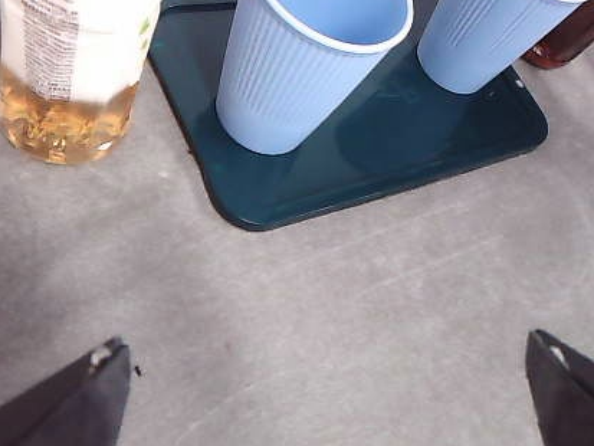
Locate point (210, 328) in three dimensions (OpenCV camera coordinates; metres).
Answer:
(-0.042, 0.052, 0.324)

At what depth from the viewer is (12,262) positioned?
1.001ft

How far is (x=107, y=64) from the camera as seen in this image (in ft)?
0.90

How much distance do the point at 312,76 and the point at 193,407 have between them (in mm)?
162

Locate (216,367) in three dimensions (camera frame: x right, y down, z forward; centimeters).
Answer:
(-3.8, 6.9, 31.7)

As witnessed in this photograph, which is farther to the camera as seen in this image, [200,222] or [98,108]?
[200,222]

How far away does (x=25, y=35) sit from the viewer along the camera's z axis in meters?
0.26

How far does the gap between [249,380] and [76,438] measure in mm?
220

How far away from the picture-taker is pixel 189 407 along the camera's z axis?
0.30 meters

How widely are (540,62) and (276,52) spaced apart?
299 millimetres

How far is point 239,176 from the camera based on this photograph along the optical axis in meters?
0.36

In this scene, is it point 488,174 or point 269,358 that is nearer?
point 269,358

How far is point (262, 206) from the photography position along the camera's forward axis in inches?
14.13

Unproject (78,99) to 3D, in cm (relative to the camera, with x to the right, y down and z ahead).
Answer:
(-9.6, -5.4, 29.0)

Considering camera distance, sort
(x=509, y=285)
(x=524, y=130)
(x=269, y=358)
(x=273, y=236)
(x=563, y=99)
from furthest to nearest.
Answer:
1. (x=563, y=99)
2. (x=524, y=130)
3. (x=509, y=285)
4. (x=273, y=236)
5. (x=269, y=358)

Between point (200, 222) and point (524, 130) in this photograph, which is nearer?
point (200, 222)

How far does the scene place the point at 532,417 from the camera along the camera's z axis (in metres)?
0.37

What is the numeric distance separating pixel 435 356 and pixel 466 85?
0.650 ft

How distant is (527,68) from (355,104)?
17.9 centimetres

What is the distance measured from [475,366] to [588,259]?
134 millimetres

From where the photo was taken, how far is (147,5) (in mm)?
257

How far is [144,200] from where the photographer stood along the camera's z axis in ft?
1.12

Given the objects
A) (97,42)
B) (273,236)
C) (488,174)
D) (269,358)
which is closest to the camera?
(97,42)
